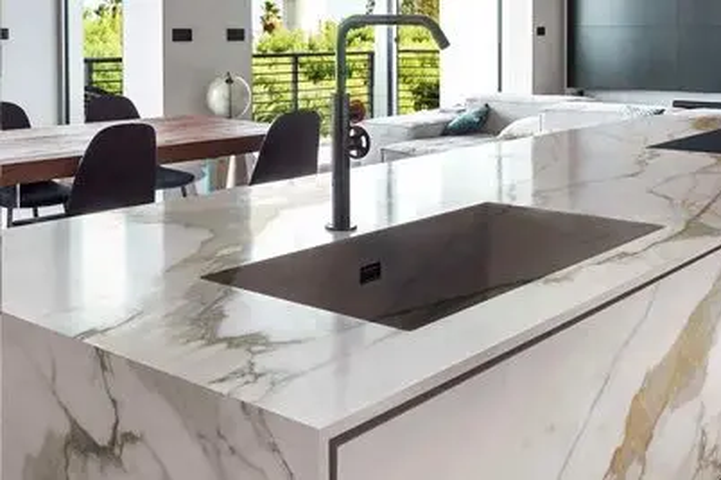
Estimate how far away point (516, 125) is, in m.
7.238
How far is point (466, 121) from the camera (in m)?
7.949
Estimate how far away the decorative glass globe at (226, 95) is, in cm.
658.2
